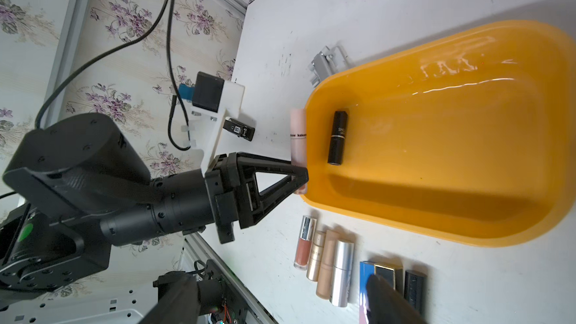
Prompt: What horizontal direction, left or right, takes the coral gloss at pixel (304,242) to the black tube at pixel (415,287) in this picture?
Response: Right.

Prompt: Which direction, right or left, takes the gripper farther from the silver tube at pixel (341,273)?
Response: Left.

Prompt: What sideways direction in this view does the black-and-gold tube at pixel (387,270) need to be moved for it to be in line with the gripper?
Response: Left.

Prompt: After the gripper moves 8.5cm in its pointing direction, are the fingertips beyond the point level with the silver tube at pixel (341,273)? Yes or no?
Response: No.

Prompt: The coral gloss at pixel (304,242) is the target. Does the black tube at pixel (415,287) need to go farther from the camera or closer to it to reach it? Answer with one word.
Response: Farther.

